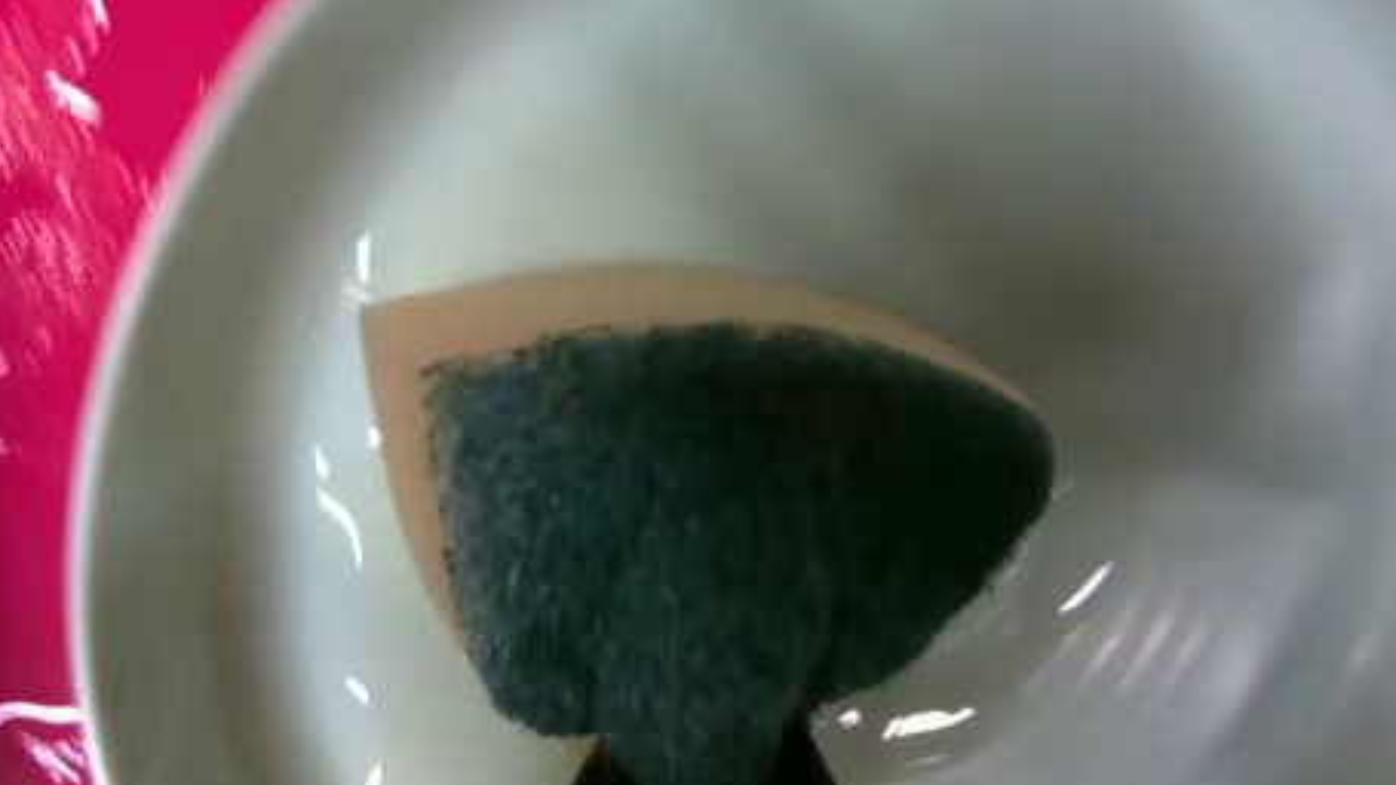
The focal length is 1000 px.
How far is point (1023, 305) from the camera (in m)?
0.121
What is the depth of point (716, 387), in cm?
8.1
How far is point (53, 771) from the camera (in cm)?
10.8
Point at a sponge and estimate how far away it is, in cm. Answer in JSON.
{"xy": [719, 492], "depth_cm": 8.0}
